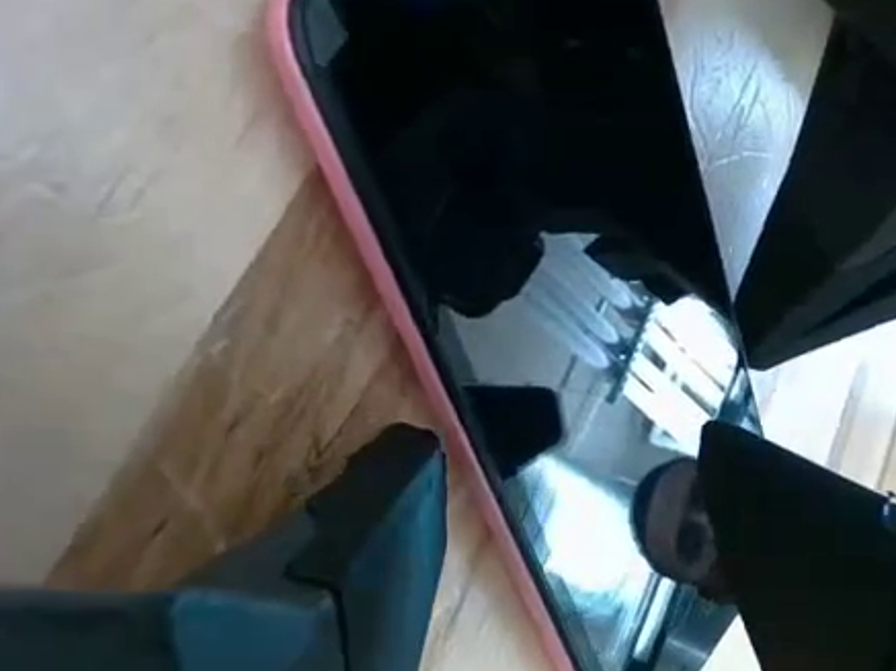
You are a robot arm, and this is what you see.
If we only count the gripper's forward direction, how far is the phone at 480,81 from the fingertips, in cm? approximately 1 centimeter
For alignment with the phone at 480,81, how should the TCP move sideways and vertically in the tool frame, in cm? 2 centimeters to the left and 6 centimeters up
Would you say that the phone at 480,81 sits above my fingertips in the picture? yes
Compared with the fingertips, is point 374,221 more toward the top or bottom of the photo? top
